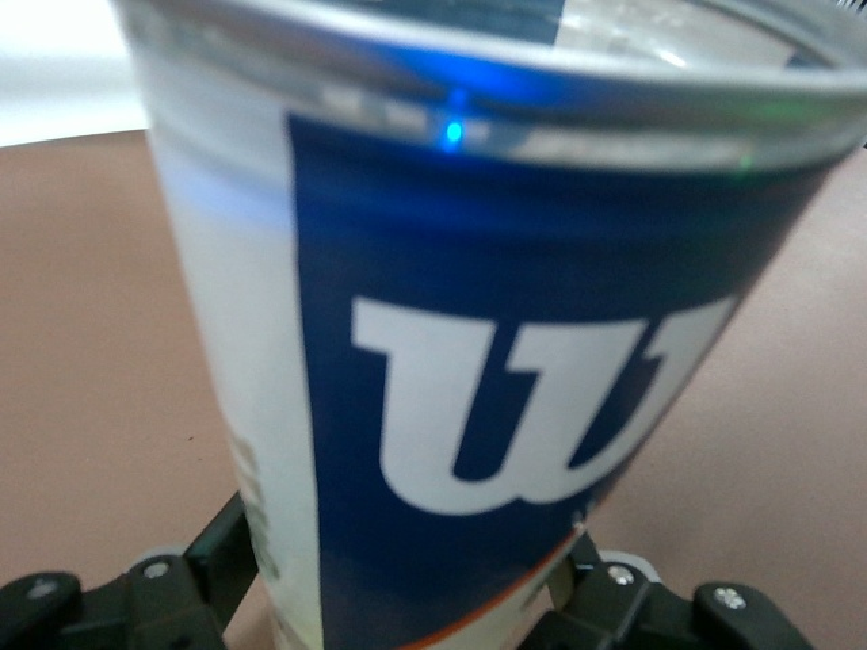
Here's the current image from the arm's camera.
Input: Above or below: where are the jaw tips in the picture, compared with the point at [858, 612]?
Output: above
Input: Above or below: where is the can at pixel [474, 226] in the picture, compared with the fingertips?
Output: above
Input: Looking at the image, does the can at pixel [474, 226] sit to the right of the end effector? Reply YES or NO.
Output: YES
